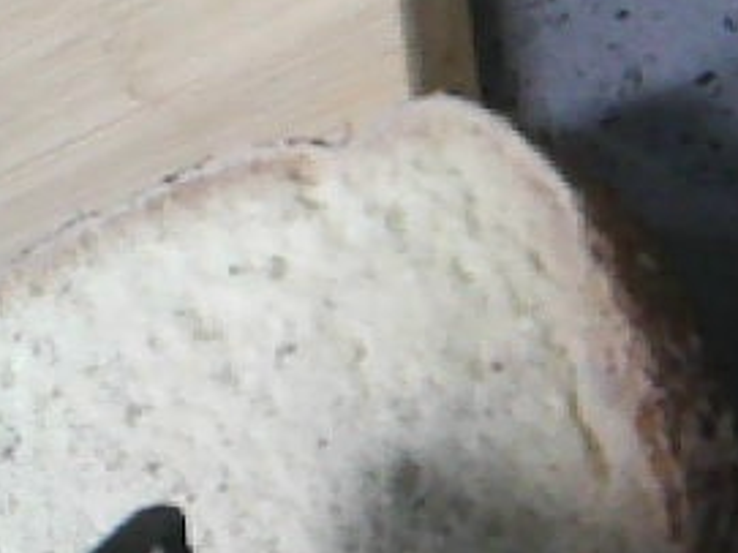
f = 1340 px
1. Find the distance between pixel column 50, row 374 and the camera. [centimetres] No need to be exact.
approx. 18 centimetres
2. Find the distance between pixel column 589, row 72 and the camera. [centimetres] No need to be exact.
approx. 17 centimetres
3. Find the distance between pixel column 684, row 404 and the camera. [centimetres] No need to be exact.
approx. 12 centimetres
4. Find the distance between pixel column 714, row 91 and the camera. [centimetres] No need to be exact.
approx. 16 centimetres
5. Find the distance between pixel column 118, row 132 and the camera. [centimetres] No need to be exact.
approx. 21 centimetres
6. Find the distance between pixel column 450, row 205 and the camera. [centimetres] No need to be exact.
approx. 14 centimetres
